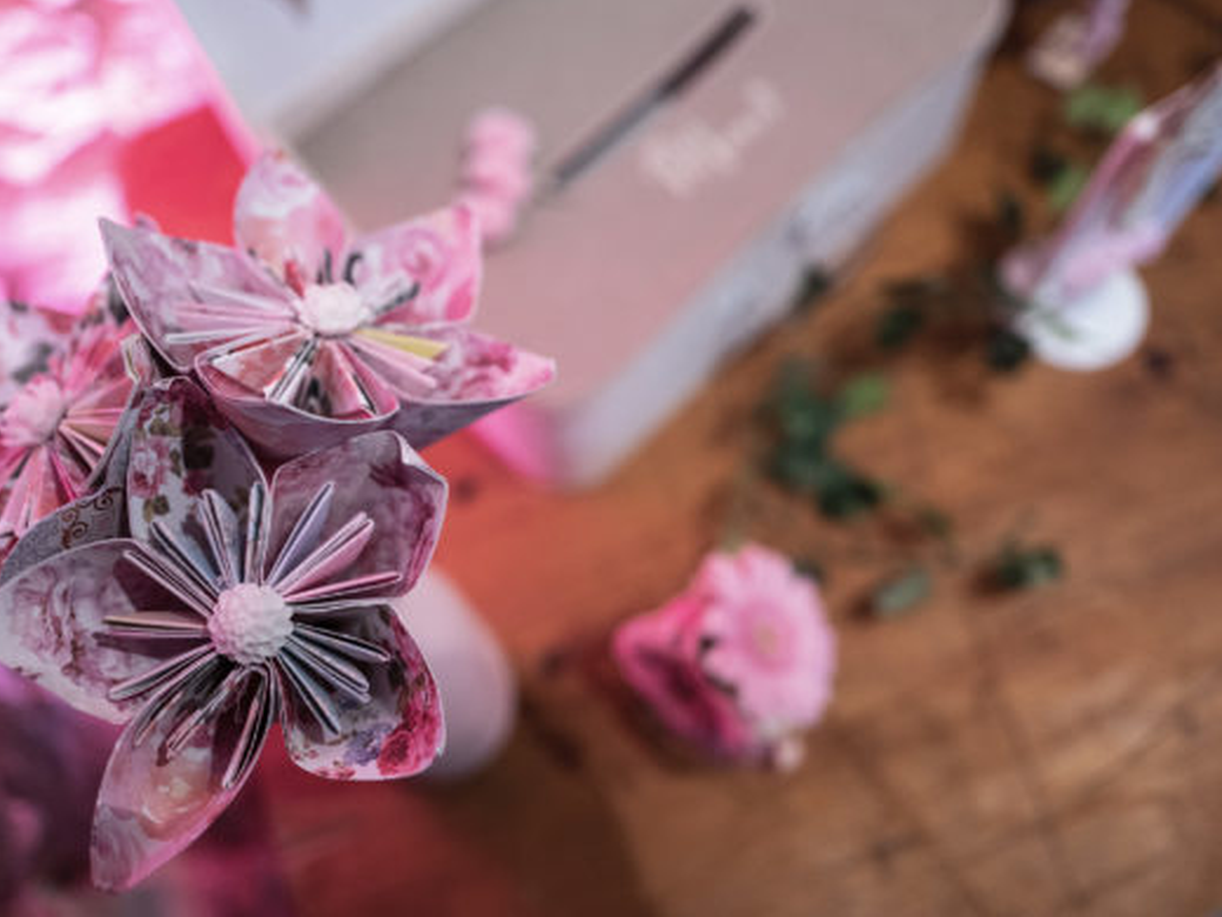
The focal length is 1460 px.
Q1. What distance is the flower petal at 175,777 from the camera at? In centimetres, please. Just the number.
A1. 31.8

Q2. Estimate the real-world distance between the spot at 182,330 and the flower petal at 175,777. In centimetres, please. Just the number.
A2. 9.9

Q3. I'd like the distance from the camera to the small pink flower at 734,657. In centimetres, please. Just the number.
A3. 51.0

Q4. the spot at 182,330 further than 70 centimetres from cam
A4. no

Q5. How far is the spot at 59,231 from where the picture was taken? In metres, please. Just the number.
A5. 0.459

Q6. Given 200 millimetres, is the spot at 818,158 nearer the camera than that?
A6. no

